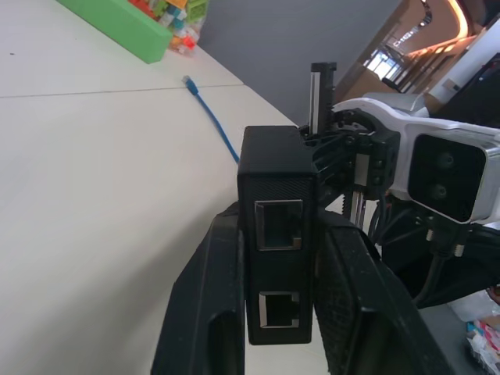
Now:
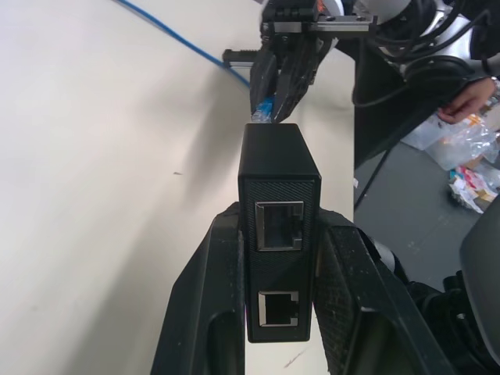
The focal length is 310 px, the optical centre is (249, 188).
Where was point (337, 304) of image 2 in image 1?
on the gripper
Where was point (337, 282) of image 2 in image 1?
on the gripper
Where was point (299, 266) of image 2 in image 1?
on the gripper
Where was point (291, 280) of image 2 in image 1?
on the gripper
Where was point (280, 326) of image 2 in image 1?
on the gripper
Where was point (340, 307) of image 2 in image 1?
on the gripper
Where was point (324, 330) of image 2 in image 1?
on the gripper
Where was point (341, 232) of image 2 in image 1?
on the gripper
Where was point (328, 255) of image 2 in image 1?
on the gripper
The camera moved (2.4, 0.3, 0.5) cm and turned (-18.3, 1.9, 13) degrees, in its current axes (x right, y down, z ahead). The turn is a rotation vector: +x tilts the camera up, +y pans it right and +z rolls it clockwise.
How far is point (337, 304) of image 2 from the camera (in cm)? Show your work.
Match in image 1: it moves with the camera, so can't triangulate
Depth ≈ 6.5 cm
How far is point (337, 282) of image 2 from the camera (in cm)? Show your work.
Match in image 1: it moves with the camera, so can't triangulate
Depth ≈ 6.5 cm
